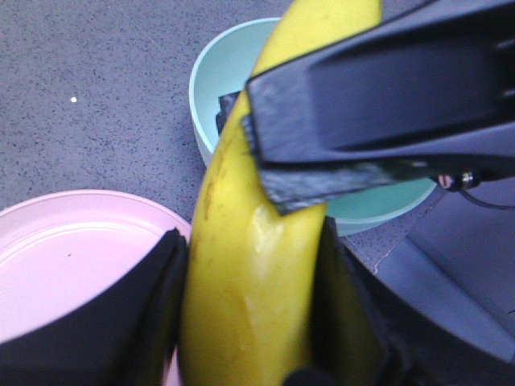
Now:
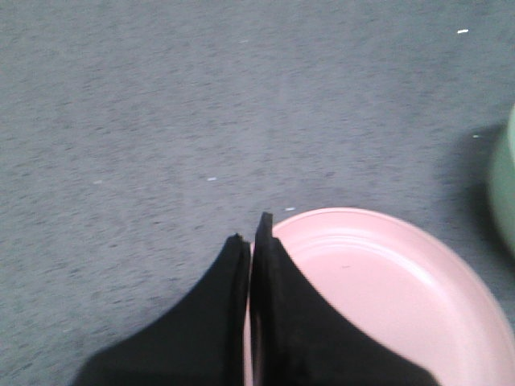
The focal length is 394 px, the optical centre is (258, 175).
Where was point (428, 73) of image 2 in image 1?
[167, 40]
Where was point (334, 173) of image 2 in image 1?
[62, 158]
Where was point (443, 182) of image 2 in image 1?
[181, 144]
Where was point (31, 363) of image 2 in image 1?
out of view
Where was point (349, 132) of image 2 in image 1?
[81, 111]
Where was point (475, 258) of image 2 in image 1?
hidden
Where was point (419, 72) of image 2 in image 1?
[158, 40]
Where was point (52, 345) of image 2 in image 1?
out of view
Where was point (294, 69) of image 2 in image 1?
[14, 54]
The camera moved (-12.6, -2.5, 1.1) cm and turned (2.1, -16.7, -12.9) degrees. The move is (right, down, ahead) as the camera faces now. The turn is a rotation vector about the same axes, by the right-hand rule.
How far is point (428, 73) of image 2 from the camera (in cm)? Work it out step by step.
In image 1: (167, 40)
Lens distortion: small
Corrected for the turn = (167, 40) rotated by (-2.1, 16.7, 12.9) degrees = (313, 54)
Shift in x = 313 − 428 = -115 px
Pixels from centre = 313 − 258 = 55 px
Depth = (focal length × move right − pixels from centre × move ahead) / shift = (394 × (-12.6) − 55 × 1.1) / (-115) = (-4964.4 − 60.5) / (-115) = -5024.9 / (-115) = 43.7 cm
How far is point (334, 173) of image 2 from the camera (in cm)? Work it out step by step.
In image 1: (62, 158)
Lens distortion: small
Corrected for the turn = (62, 158) rotated by (-2.1, 16.7, 12.9) degrees = (196, 146)
Shift in x = 196 − 334 = -138 px
Pixels from centre = 196 − 258 = -62 px
Depth = (focal length × move right − pixels from centre × move ahead) / shift = (394 × (-12.6) − (-62) × 1.1) / (-138) = (-4964.4 − (-68.2)) / (-138) = -4896.2 / (-138) = 35.5 cm
